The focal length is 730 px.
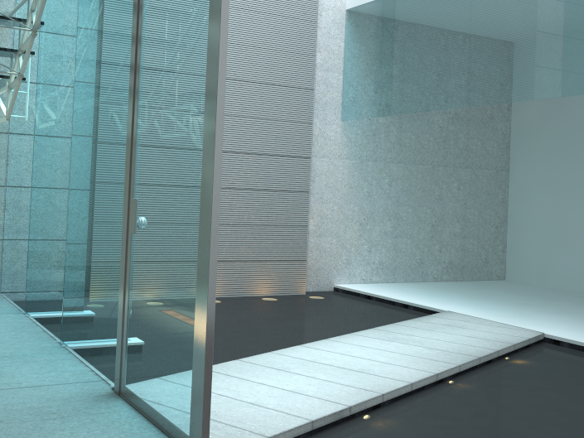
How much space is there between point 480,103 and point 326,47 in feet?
6.27

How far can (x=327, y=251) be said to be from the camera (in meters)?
7.04

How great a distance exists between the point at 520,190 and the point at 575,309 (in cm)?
215

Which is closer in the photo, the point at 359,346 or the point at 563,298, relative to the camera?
the point at 359,346

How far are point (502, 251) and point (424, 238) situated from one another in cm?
113

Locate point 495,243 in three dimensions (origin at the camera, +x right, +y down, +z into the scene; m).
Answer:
(2.23, 0.26, 8.20)

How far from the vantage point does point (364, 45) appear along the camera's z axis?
6760 mm

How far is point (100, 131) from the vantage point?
3.39 metres

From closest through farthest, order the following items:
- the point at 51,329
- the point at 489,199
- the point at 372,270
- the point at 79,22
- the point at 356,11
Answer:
the point at 79,22
the point at 51,329
the point at 356,11
the point at 372,270
the point at 489,199

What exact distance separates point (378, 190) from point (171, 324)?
496cm

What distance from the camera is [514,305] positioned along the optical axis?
249 inches

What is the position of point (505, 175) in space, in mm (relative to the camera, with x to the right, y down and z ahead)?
(2360, -491, 8232)

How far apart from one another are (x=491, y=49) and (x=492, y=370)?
2.50 metres

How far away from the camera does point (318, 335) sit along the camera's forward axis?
15.8ft

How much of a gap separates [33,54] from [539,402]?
3.44 meters

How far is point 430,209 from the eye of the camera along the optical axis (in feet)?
25.2

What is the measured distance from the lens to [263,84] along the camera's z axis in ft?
20.9

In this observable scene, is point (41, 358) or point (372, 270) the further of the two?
point (372, 270)

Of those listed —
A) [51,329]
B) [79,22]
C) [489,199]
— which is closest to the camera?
[79,22]

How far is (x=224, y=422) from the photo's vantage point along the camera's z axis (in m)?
2.74

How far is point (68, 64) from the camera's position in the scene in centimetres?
394

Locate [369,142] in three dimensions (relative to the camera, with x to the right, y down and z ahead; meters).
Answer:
(0.76, -0.75, 7.24)

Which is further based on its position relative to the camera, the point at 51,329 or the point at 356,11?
the point at 356,11
